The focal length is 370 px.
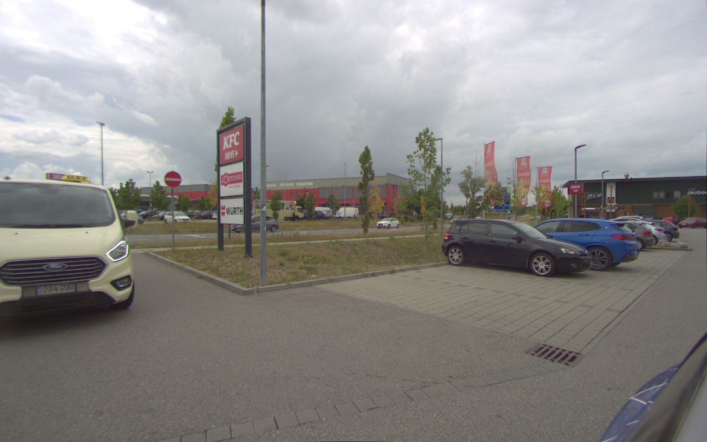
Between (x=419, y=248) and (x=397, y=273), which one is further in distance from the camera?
(x=419, y=248)

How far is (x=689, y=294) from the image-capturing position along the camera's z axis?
23.7ft

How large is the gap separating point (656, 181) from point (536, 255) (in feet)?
294

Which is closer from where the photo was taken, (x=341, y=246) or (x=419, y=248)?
(x=341, y=246)

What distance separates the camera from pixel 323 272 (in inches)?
372

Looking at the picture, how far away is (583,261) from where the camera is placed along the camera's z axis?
30.4ft

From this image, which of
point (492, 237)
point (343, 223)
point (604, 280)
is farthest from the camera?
point (343, 223)

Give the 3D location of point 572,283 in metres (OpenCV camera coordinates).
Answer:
(5.17, 1.48, 8.45)

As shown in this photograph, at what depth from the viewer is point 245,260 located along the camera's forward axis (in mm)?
10975

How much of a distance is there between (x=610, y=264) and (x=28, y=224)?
13.2 meters

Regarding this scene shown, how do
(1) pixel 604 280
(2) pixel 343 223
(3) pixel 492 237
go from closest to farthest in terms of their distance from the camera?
(1) pixel 604 280
(3) pixel 492 237
(2) pixel 343 223

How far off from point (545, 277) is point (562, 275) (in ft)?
2.74

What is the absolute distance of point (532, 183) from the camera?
2943 cm

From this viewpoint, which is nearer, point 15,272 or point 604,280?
point 15,272

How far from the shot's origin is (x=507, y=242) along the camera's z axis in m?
10.3

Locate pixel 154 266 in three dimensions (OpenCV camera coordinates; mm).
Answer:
(-5305, 1313, 10003)

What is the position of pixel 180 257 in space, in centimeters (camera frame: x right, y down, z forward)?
(-533, 125, 1161)

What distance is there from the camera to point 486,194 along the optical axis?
22.0 metres

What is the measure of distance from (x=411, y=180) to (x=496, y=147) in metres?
8.05

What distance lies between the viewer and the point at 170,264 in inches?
412

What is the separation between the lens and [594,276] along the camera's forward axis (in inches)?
369

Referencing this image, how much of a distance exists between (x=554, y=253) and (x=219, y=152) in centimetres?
1142

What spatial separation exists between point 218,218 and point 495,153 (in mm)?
17727
